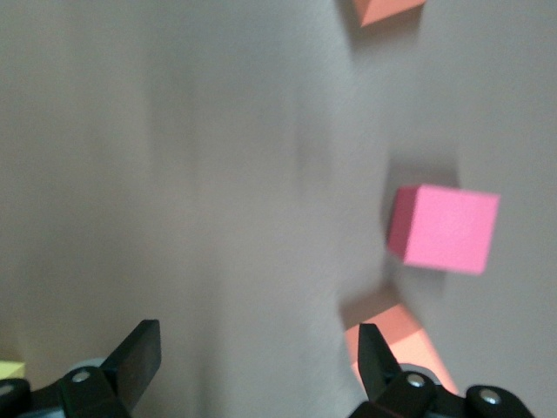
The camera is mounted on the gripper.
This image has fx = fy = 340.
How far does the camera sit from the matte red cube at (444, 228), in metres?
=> 0.253 m
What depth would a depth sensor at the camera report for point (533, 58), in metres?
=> 0.295 m
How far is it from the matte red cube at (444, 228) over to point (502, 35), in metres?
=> 0.188 m
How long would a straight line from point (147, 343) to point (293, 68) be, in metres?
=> 0.262 m
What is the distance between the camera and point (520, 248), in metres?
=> 0.308 m
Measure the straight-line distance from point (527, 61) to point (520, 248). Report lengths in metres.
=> 0.167 m
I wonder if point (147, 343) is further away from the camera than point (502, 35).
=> no
